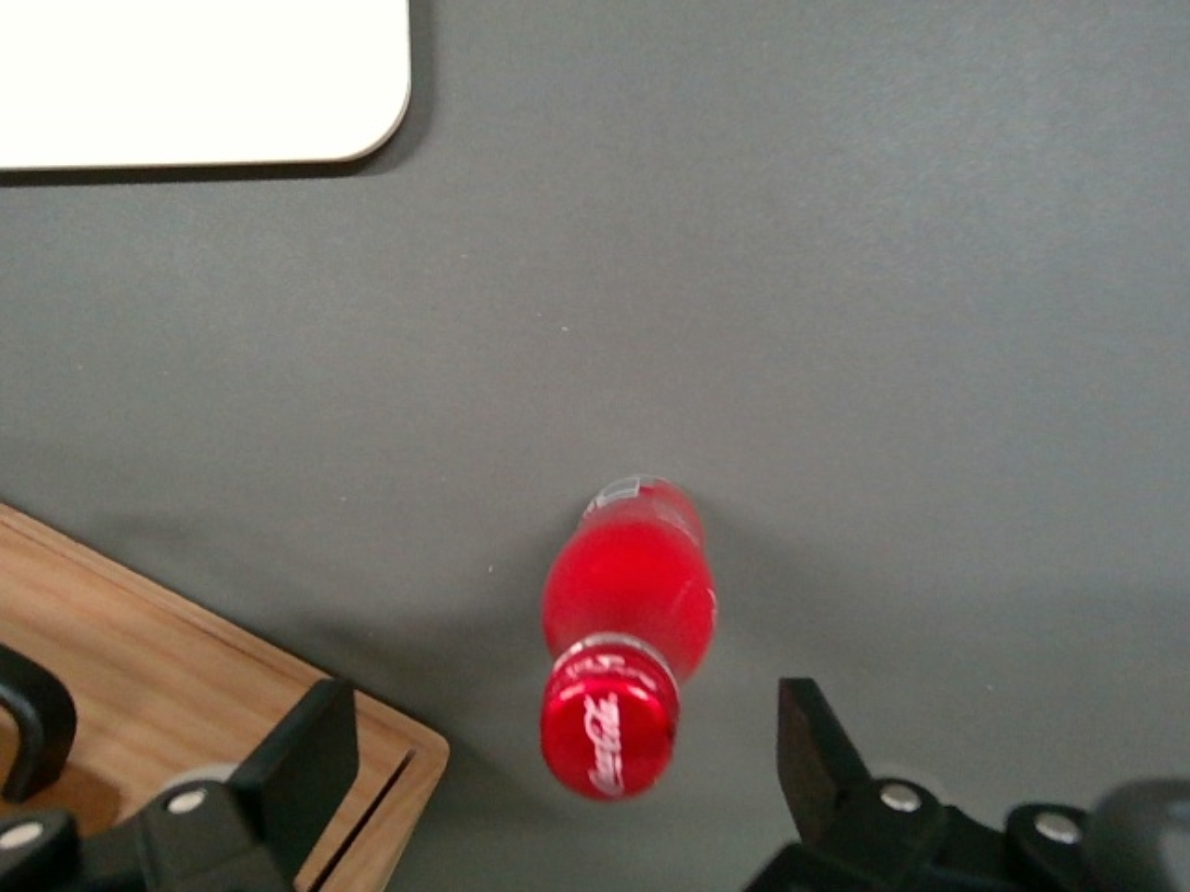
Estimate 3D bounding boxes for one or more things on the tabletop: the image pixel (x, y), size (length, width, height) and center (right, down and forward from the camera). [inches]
- red coca-cola bottle: [629, 610]; [1.9, 1.7, 6.9]; [0.5, 1.6, 9.3] in

